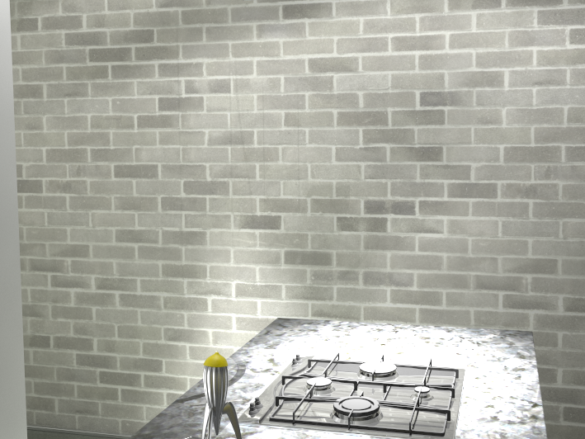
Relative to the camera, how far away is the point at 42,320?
4.18 meters

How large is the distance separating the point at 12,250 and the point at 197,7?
1598 mm

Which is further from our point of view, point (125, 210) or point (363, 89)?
point (125, 210)

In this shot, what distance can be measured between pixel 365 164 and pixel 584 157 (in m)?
1.01

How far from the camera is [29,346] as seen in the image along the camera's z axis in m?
4.21

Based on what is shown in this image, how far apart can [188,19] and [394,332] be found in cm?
208

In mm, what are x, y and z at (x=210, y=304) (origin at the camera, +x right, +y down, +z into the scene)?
(-426, 446, 3875)

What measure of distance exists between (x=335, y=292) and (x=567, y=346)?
1.13 m

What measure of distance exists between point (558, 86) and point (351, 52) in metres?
0.98

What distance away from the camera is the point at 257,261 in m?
3.77

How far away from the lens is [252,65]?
12.0 ft

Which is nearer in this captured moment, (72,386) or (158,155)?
(158,155)

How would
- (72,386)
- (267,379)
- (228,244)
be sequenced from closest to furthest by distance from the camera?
(267,379) → (228,244) → (72,386)

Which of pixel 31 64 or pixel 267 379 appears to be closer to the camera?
pixel 267 379

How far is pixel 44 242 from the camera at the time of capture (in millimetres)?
4116

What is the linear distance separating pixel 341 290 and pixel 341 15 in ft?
4.44

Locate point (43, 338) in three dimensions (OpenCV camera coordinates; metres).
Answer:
(-1.39, 0.66, 4.19)

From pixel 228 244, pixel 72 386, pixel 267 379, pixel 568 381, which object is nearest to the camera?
pixel 267 379

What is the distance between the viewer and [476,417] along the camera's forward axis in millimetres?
1721

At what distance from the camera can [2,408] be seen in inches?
110

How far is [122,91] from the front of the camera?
3.88m

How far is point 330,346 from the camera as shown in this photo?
2.32 m

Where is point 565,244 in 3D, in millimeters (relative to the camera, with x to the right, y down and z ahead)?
(1261, 117, 3338)
